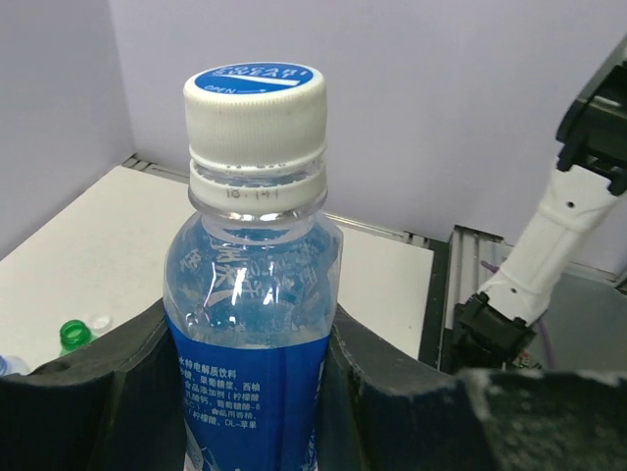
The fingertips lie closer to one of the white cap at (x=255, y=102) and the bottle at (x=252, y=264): the bottle.
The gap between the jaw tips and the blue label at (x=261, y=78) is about 8.2 centimeters.
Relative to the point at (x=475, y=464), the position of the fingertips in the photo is higher.
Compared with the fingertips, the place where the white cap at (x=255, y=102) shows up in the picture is higher.
